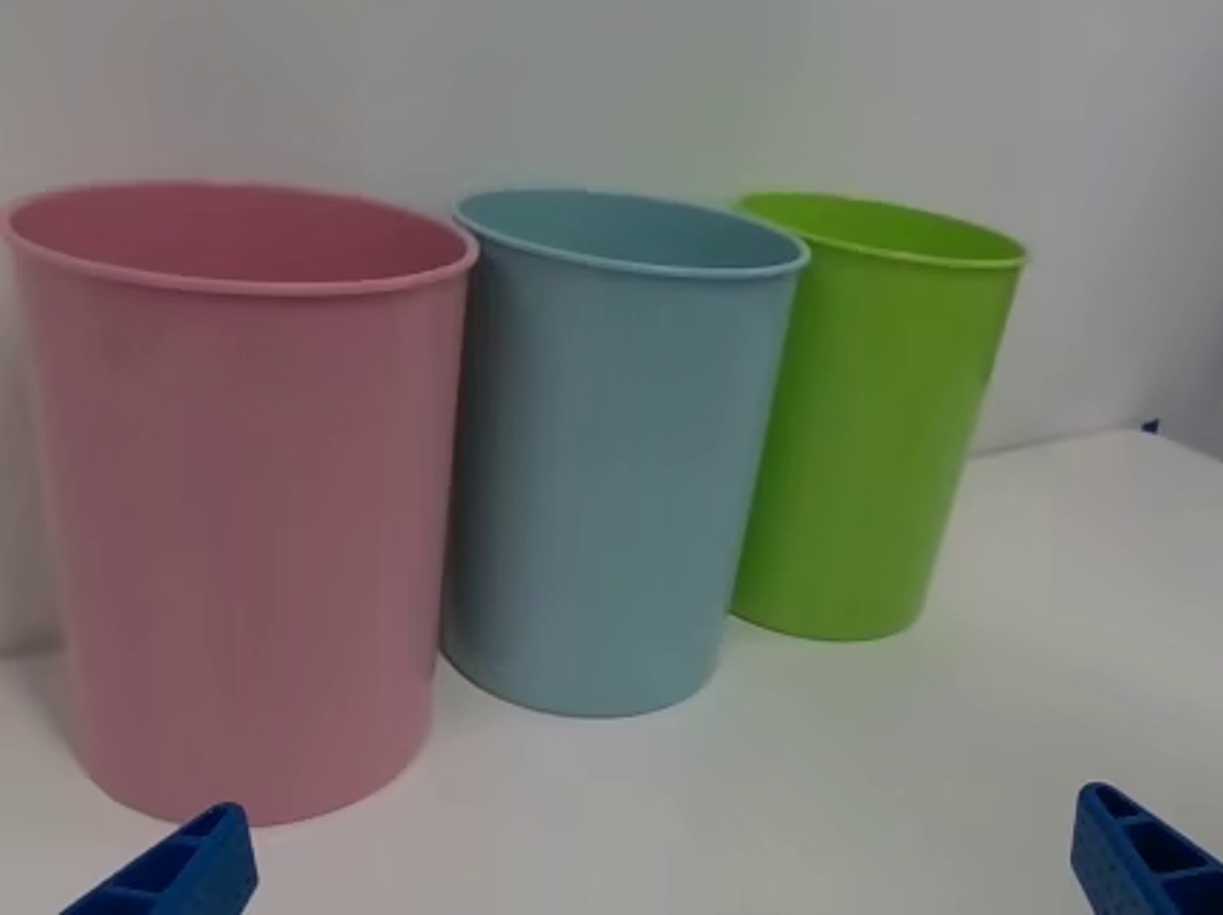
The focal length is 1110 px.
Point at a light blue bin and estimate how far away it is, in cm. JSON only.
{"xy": [605, 444], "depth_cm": 47.5}
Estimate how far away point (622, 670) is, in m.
0.53
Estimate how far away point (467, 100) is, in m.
0.54
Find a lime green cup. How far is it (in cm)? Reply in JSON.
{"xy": [862, 413], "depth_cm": 57.9}
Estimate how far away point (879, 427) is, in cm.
58.3
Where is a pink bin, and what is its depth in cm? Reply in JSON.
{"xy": [230, 489], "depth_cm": 37.8}
